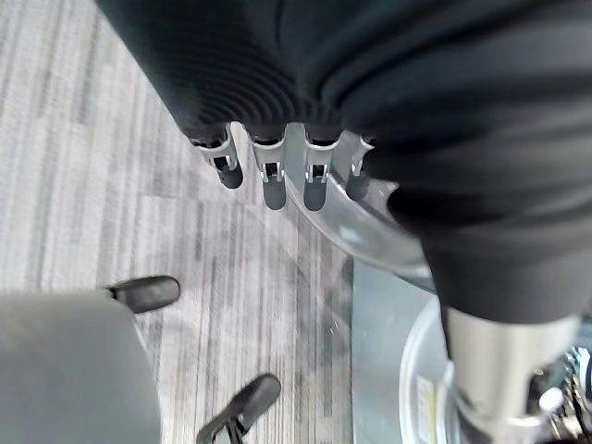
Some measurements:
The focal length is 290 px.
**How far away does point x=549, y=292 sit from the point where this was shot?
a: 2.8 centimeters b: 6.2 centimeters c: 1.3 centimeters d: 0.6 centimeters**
b

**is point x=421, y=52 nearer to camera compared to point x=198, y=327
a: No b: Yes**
b

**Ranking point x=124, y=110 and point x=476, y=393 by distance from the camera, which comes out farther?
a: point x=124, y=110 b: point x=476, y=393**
a

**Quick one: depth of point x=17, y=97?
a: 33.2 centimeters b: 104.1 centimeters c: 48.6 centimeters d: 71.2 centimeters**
c

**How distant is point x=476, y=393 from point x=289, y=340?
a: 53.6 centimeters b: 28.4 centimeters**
a

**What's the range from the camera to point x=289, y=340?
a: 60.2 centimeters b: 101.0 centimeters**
a

